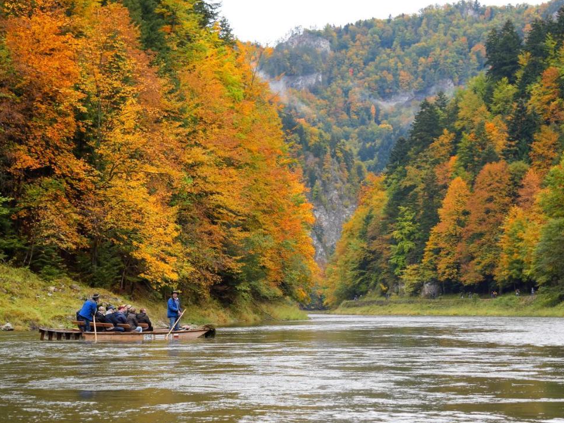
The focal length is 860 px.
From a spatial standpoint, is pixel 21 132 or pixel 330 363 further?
pixel 21 132

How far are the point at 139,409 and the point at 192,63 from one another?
5539cm

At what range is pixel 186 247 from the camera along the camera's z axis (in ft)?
171

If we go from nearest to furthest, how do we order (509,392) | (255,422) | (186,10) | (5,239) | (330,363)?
1. (255,422)
2. (509,392)
3. (330,363)
4. (5,239)
5. (186,10)

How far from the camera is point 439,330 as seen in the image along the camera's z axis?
49.2 meters

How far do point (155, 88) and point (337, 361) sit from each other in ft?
95.6

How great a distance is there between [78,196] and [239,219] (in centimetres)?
1783

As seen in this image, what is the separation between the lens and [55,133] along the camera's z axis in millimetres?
42962

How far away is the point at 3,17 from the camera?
143ft

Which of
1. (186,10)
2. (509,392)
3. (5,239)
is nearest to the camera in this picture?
(509,392)

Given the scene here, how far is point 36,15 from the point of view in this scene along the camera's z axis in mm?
45120

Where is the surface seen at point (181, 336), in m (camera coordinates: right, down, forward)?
(-4.01, 5.00, 34.35)

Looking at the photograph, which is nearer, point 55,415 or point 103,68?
point 55,415

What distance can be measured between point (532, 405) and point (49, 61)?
3511 centimetres

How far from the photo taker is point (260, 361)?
2357 centimetres

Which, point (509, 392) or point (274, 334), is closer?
point (509, 392)

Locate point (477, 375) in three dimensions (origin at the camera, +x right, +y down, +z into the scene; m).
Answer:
(4.45, 3.73, 19.49)

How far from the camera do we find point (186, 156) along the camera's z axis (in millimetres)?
52516

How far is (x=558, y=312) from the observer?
79.8 meters

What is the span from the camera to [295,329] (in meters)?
50.7

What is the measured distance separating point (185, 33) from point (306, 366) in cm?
5230

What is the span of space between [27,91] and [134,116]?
225 inches

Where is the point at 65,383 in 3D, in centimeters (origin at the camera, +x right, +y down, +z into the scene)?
(-442, 351, 1755)
